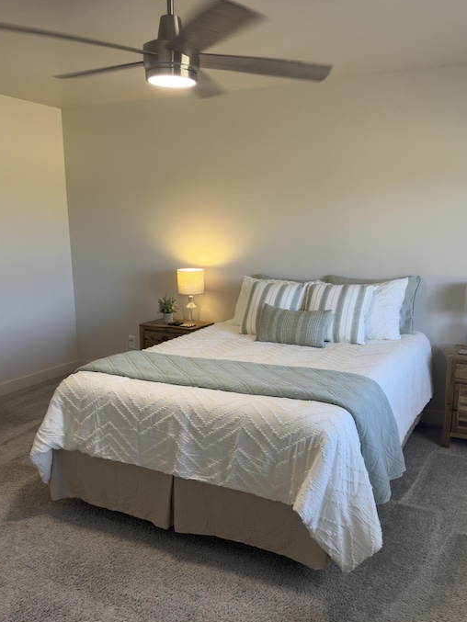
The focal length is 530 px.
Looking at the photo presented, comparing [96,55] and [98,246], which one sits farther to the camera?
[98,246]

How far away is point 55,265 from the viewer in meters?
5.24

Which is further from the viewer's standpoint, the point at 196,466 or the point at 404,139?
the point at 404,139

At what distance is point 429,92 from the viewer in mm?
3696

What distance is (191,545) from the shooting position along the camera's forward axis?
2469mm

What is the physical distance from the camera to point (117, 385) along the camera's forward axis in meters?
2.62

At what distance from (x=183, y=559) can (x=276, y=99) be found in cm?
339

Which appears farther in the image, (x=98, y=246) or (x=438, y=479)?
(x=98, y=246)

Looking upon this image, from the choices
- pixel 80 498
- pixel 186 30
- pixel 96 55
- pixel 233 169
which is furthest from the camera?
pixel 233 169

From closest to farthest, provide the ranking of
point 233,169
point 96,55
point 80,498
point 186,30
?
point 186,30, point 80,498, point 96,55, point 233,169

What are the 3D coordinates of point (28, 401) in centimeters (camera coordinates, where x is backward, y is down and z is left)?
(-450, 77, 172)

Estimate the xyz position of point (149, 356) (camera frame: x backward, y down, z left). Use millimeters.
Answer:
(-3047, 265, 481)

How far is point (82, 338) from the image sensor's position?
5.52 metres

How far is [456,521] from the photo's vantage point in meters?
2.61

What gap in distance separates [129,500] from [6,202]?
3.11 metres

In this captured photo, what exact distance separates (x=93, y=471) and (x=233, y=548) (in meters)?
0.83

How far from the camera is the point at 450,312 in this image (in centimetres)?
377

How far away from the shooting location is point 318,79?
235 cm

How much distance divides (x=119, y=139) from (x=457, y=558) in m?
4.32

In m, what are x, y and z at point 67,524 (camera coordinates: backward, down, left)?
(-2.68, 1.08, 0.84)

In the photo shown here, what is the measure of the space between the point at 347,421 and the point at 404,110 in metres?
2.57

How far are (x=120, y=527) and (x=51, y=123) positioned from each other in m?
3.93

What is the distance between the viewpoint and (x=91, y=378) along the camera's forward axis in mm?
2716
